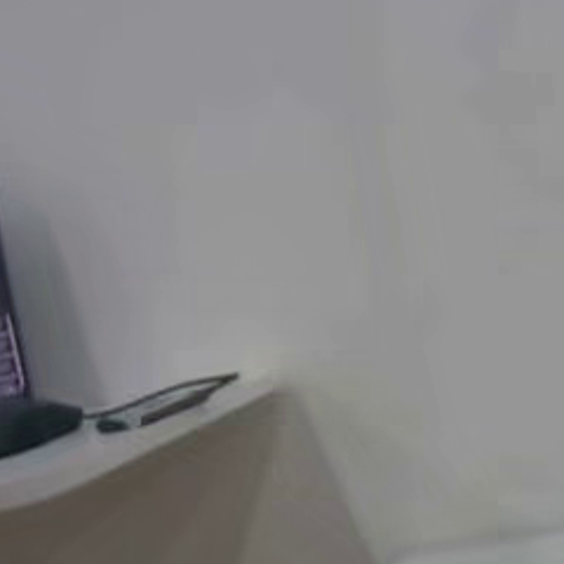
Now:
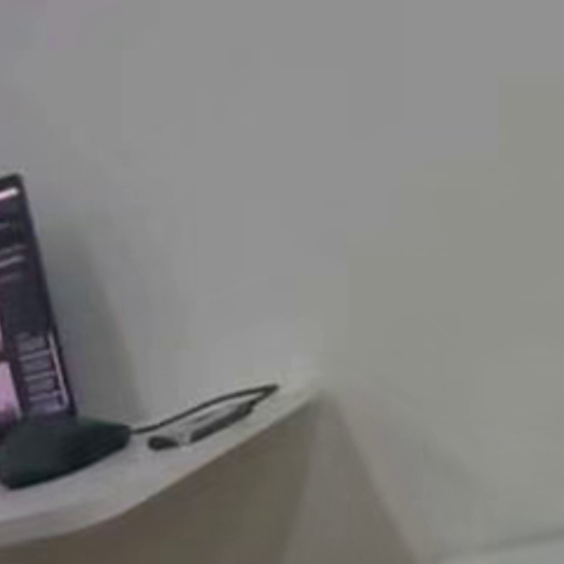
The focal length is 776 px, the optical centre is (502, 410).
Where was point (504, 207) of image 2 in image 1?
[471, 202]
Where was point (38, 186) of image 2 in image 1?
[0, 166]
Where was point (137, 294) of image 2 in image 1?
[100, 279]
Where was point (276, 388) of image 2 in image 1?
[235, 378]
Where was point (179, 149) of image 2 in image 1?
[147, 133]
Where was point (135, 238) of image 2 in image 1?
[99, 221]
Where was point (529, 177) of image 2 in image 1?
[498, 173]
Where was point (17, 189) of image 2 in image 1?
out of view
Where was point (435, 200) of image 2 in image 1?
[403, 193]
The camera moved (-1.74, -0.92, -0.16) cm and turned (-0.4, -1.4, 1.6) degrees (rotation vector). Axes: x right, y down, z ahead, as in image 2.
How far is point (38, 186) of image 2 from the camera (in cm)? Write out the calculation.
Same point in image 1: (0, 166)
Lens distortion: too large to triangulate
Depth by eye ≈ 77.9 cm
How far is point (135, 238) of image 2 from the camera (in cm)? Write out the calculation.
Same point in image 1: (99, 221)
Lens distortion: small
Corrected for the turn = (99, 221) rotated by (0.4, 1.4, -1.6) degrees = (117, 229)
Shift in x = 117 - 135 = -18 px
Pixels from centre = 117 - 502 = -385 px
Depth = (focal length · move right - pixels from centre · move ahead) / shift = (776 · (-1.74) - (-385) · (-0.16)) / (-18) = (-1350.24 - 61.6) / (-18) = -1411.84 / (-18) = 78.4 cm
